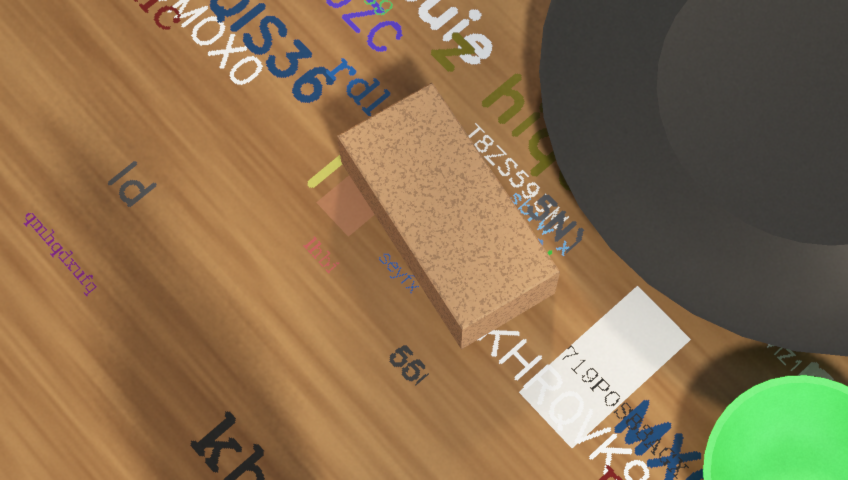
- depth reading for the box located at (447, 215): 64.8 cm.
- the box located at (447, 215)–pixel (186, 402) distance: 13.8 cm.
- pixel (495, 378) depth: 65.8 cm.
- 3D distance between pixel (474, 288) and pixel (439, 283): 1.5 cm.
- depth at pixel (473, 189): 65.2 cm.
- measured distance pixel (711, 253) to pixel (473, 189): 10.8 cm.
